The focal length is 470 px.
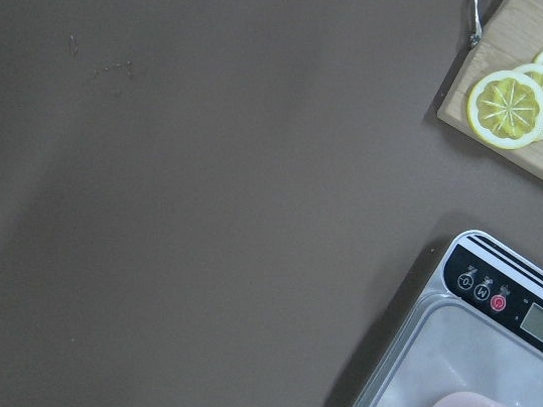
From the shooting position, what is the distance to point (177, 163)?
13.76 inches

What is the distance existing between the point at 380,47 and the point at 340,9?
4.3 cm

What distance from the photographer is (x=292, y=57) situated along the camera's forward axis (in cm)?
35.5

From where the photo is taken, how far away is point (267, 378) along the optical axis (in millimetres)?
349

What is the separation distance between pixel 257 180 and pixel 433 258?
148mm

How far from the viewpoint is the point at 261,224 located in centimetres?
35.1

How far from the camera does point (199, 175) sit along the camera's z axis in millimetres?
350

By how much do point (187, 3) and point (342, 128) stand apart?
150mm

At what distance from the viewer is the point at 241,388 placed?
13.69 inches

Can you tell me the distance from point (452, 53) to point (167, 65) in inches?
8.68

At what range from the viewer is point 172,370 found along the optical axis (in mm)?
346

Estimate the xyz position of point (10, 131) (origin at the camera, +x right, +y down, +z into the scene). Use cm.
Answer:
(-18.8, -5.2, 34.4)

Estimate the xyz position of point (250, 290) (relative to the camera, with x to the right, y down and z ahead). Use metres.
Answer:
(-0.016, 0.065, 0.350)

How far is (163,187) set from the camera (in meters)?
0.35

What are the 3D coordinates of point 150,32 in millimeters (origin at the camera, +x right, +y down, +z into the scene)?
(-90, -128, 351)

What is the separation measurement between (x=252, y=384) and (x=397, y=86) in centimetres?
25.0

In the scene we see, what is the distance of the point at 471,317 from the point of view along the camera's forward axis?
0.32 metres

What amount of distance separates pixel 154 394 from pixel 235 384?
0.06 meters
